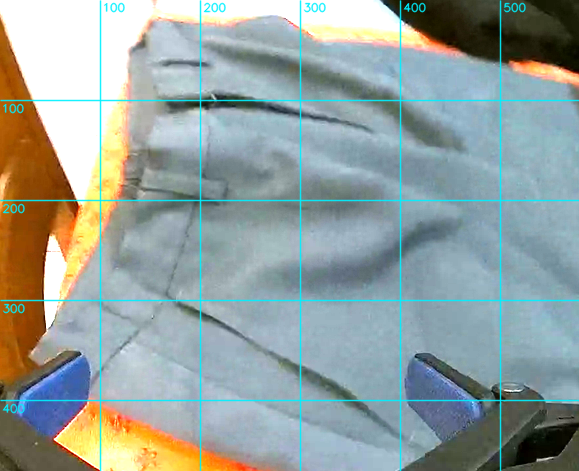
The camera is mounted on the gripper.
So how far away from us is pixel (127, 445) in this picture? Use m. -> 0.203 m
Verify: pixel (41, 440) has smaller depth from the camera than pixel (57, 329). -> yes
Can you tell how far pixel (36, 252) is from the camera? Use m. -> 0.464 m
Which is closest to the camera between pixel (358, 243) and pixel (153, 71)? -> pixel (358, 243)
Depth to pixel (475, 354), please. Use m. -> 0.239 m
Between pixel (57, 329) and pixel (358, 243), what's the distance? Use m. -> 0.162 m
